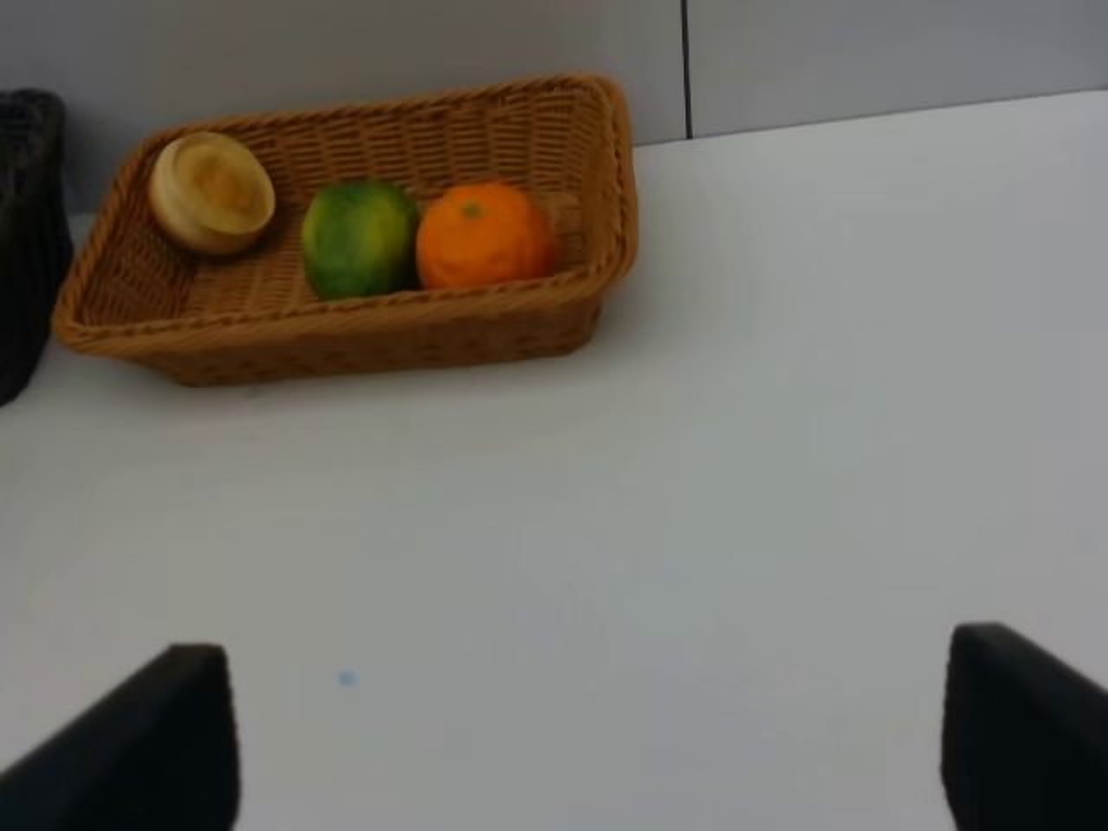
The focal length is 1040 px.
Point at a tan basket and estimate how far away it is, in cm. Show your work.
Location: (347, 338)
Endpoints: (72, 267), (636, 207)
Span in pixels = sqrt((636 - 72)^2 + (267 - 207)^2) = 567 px
Actual span: about 30.2 cm
Depth = focal length * actual span / span in pixels = 1040 * 30.2 / 567 = 55.4 cm
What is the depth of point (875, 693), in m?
0.404
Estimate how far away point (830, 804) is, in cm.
37.8
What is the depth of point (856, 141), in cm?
65.0
